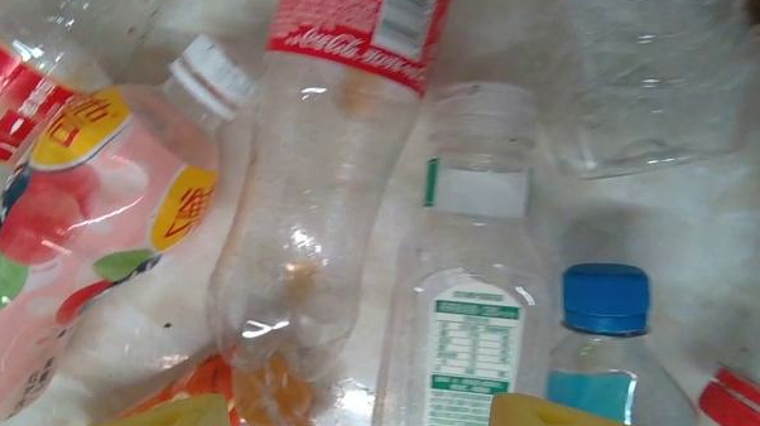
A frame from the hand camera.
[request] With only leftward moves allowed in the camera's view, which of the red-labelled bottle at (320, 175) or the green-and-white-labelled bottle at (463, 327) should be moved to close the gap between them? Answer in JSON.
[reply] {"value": "the green-and-white-labelled bottle"}
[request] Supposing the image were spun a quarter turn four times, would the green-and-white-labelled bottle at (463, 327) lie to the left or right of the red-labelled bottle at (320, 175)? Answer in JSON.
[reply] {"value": "right"}
